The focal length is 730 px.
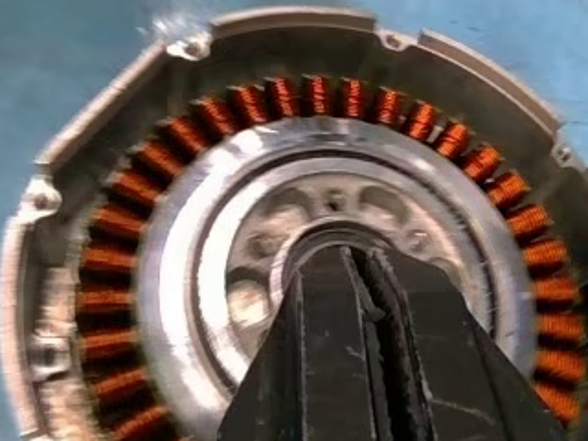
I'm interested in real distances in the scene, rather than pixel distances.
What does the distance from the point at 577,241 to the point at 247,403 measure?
0.071 m

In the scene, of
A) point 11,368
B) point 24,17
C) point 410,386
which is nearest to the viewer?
point 410,386

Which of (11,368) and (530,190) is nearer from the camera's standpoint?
(11,368)

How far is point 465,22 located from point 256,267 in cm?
9.7

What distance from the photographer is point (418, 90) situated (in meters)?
0.122

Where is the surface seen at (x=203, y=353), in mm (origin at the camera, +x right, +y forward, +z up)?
(-12, 96, -18)

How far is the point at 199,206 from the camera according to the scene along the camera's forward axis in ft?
0.342

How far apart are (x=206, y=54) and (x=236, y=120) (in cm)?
1.1

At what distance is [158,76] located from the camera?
4.27 inches

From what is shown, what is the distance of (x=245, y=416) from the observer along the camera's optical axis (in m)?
0.067

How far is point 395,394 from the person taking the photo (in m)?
0.068

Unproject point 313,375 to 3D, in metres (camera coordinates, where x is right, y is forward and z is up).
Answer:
(0.002, 0.067, -0.014)

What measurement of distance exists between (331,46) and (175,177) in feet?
0.110

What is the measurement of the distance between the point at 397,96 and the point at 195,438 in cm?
6.3

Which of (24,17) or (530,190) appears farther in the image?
(24,17)

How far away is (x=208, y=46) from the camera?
0.359ft

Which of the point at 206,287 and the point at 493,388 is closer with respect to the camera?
the point at 493,388

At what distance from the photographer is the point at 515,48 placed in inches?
6.71

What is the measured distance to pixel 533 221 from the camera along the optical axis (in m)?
0.115

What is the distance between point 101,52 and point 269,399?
102 mm

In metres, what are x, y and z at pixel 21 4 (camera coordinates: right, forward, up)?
(-0.057, 0.148, 0.045)

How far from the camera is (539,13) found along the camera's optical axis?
17.7 cm

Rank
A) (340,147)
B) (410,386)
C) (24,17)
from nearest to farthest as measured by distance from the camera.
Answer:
(410,386) → (340,147) → (24,17)
